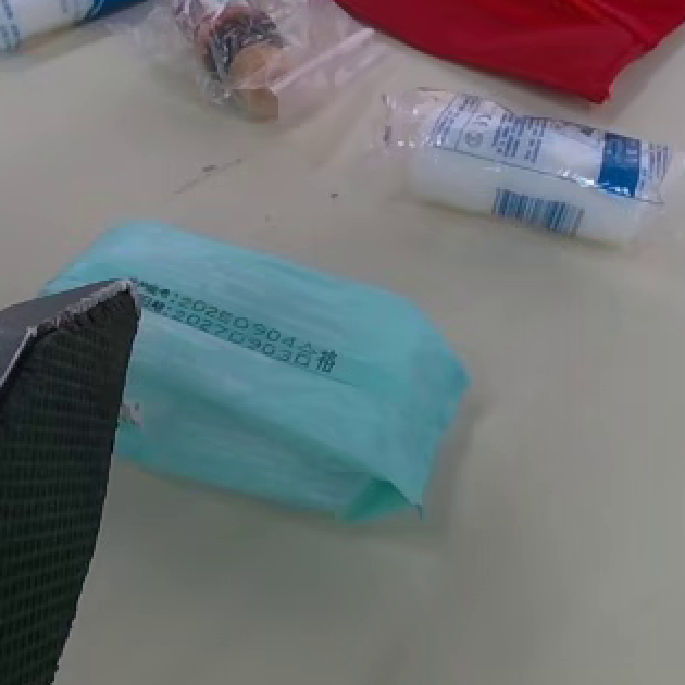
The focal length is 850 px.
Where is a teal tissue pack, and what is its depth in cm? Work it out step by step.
Position in the image: (262, 372)
Edges: (213, 483), (278, 259)
Span in pixels = √((278 - 213)² + (483 - 259)²) = 233 px
Physical span ≈ 5.0 cm
Depth = focal length × physical span / span in pixels = 850 × 5.0 / 233 = 18.2 cm
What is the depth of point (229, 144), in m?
0.260
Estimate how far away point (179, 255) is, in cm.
19.0
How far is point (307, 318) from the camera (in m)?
0.181
